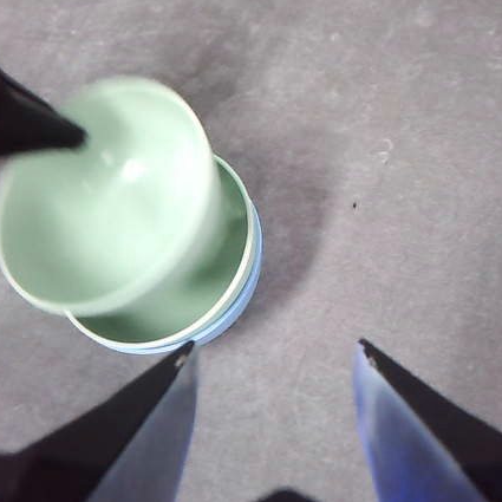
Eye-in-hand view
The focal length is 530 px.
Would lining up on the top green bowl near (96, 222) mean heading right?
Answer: Nope
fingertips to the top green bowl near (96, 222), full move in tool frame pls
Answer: Left 0.117 m, down 0.036 m, forward 0.214 m
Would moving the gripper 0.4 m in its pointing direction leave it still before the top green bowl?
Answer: Nope
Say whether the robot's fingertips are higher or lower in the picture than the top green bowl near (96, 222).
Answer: Lower
